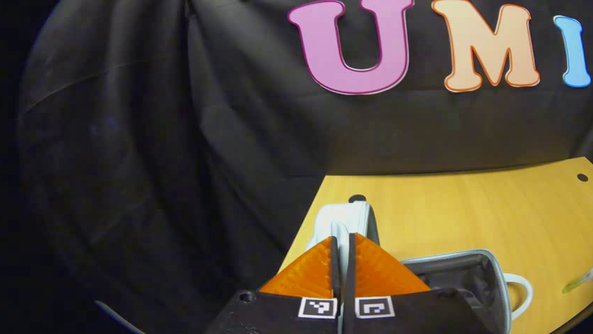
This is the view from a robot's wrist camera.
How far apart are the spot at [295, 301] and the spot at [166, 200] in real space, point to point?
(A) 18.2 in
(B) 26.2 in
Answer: B
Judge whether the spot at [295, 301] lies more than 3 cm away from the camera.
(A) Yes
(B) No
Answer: A
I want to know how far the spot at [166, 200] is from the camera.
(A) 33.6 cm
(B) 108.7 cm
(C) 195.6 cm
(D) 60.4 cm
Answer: D
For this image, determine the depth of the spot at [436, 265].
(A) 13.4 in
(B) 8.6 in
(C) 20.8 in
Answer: A
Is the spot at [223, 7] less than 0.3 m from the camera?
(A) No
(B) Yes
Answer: A
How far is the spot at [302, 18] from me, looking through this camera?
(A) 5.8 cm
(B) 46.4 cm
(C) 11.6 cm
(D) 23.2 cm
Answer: B
